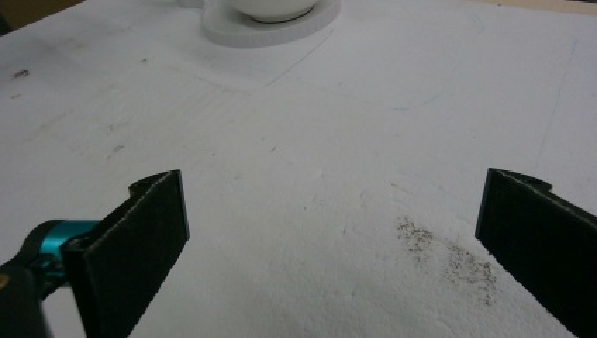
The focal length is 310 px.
From the viewpoint of this photo, the surface at x=189, y=169 is 21.3cm away.
The depth of the surface at x=476, y=285 is 13.9cm.
The distance from the camera to the surface at x=17, y=144 exceeds that to the surface at x=342, y=286 by 11.6cm.
In this photo, of the surface at x=511, y=283 and the surface at x=372, y=37, the more distant one is the surface at x=372, y=37.
The image puts the surface at x=292, y=203 at a depth of 18.2cm.
As the crow flies, the surface at x=292, y=203 to the surface at x=342, y=286 is 5.7cm.
